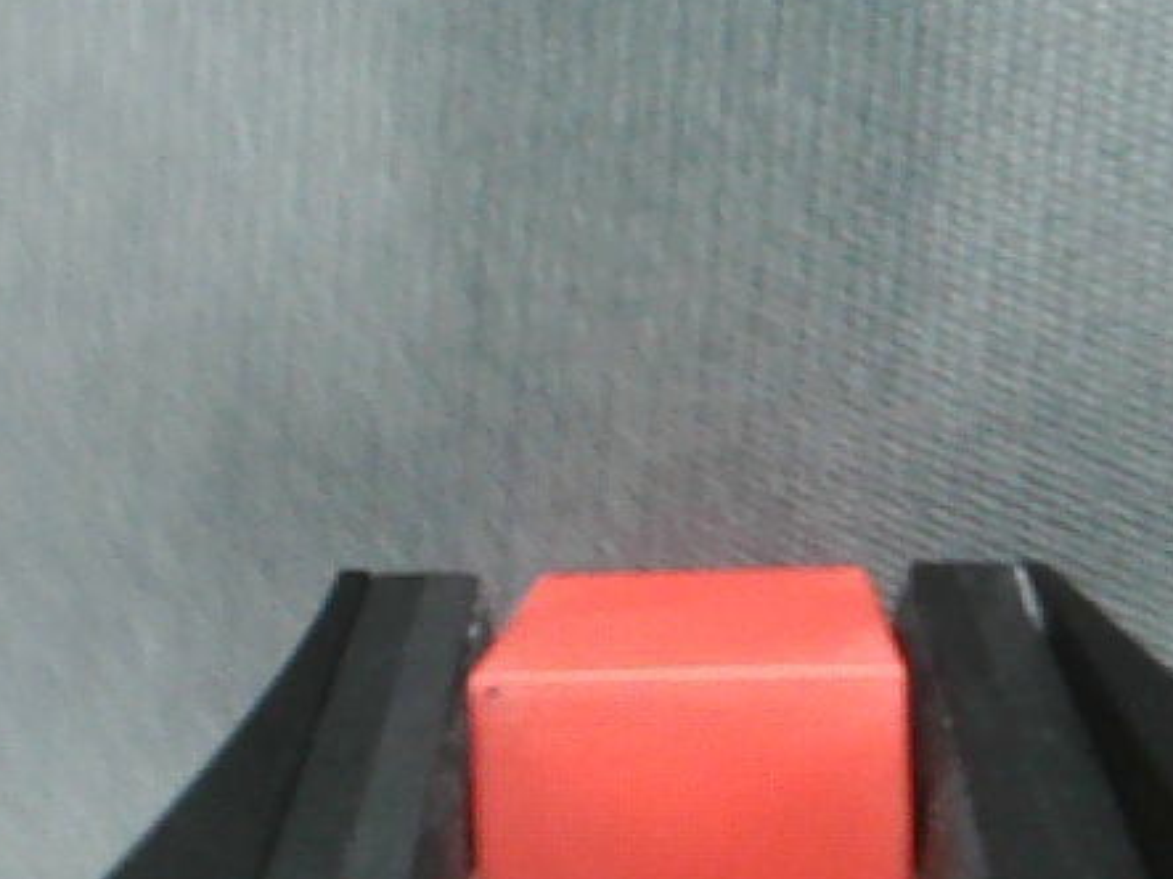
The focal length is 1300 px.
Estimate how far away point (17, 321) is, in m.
0.13
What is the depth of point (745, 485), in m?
0.13
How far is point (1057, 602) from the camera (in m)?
0.10
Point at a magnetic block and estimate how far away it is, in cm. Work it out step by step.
Location: (692, 795)
Endpoints: (475, 775), (909, 775)
Size in the image = 909 - 475 = 434 px
Real size ≈ 3.2 cm
Distance from the camera = focal length × real size / size in the image = 1300 × 3.2 / 434 = 9.6 cm
